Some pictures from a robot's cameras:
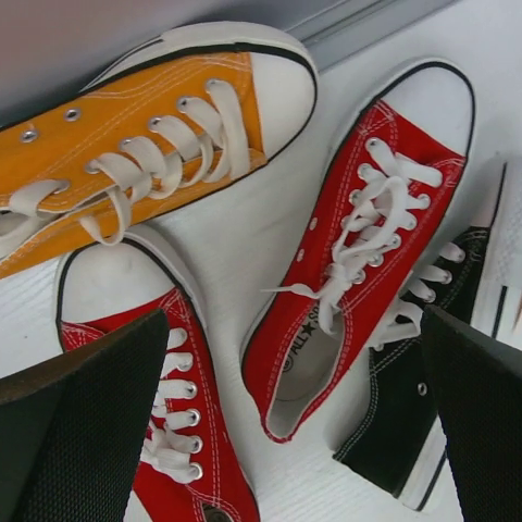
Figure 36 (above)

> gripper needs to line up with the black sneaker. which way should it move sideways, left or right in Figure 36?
Right.
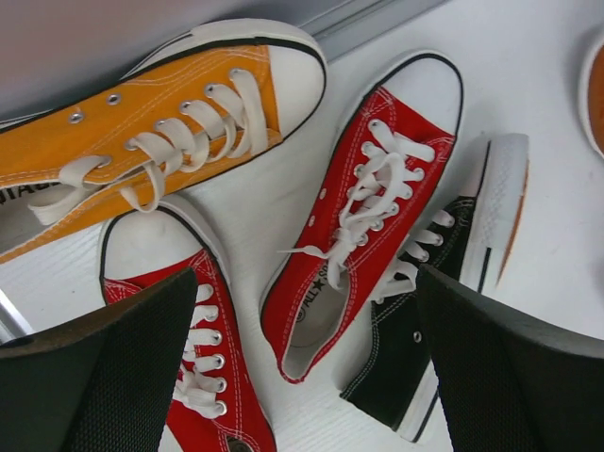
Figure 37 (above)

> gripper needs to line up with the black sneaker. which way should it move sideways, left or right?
Right.
